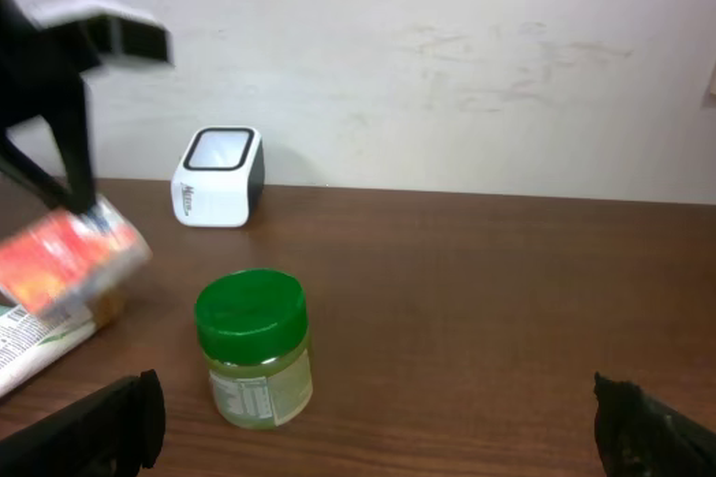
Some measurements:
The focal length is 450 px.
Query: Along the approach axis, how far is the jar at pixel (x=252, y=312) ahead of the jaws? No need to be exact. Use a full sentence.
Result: The forward distance from the fingertips along the approach axis to the jar at pixel (x=252, y=312) is 6 in.
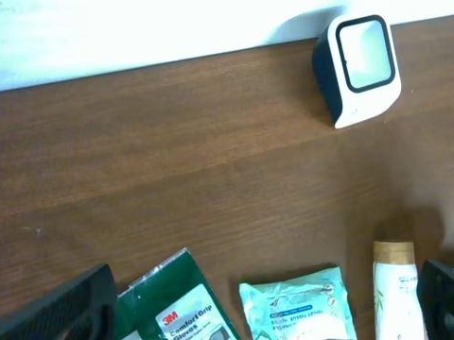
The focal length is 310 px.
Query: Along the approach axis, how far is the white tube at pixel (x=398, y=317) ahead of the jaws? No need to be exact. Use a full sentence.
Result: The forward distance from the fingertips along the approach axis to the white tube at pixel (x=398, y=317) is 7 in.
